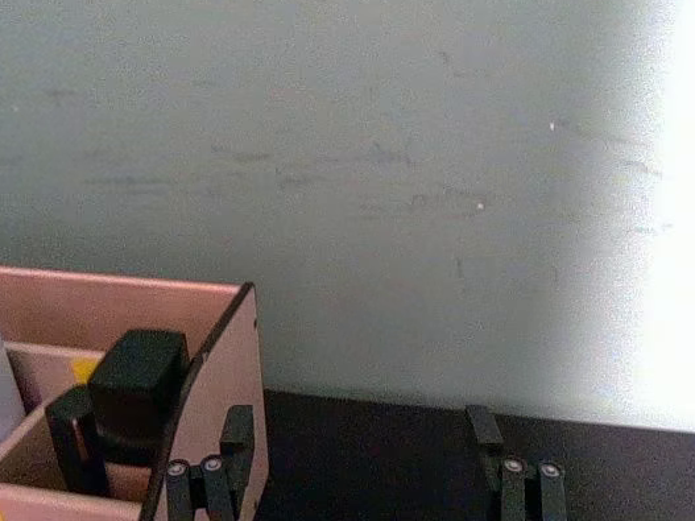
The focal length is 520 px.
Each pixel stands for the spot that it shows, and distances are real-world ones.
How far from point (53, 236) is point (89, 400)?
22.5 cm

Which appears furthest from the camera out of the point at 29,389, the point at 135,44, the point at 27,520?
the point at 135,44

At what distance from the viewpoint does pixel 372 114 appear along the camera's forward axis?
1.049 feet

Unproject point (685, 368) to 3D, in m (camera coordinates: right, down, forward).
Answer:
(0.235, 0.075, 0.365)

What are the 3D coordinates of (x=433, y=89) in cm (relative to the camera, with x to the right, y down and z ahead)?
(5.1, -10.2, 30.9)

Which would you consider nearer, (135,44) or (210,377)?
(210,377)

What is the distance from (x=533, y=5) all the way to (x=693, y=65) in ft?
0.309

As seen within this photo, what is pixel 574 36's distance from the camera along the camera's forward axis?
0.949 feet

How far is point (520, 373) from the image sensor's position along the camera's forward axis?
1.260 feet

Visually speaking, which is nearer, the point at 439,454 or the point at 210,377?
the point at 210,377

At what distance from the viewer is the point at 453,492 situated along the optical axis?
1.047 feet

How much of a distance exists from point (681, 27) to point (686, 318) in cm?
18.4

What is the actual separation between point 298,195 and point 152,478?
8.21 inches

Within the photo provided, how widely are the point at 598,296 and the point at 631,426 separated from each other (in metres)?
0.103

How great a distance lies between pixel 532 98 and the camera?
0.305m

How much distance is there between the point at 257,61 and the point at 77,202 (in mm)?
172

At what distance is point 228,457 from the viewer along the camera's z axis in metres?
0.148

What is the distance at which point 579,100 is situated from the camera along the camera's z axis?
303 mm

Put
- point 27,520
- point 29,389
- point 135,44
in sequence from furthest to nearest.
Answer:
point 135,44
point 29,389
point 27,520

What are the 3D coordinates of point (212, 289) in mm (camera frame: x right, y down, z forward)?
(-71, 15, 271)

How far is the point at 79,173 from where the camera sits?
361mm

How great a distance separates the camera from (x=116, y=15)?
1.024 feet
